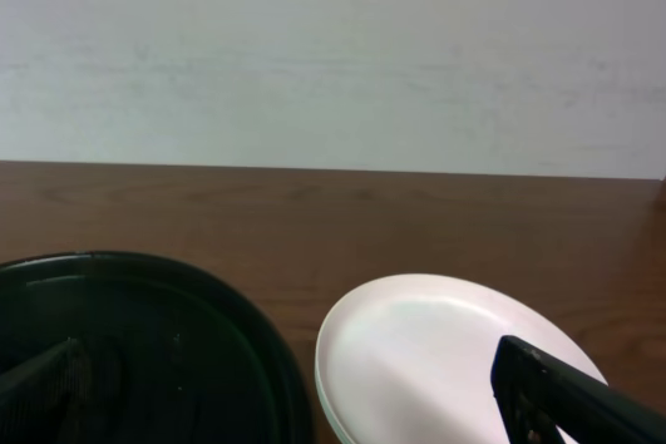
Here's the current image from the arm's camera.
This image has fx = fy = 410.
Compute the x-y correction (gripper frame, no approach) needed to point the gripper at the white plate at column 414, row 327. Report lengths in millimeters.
Move 104 mm to the right and 141 mm down.
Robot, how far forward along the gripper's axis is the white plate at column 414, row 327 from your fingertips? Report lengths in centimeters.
About 19.2 cm.
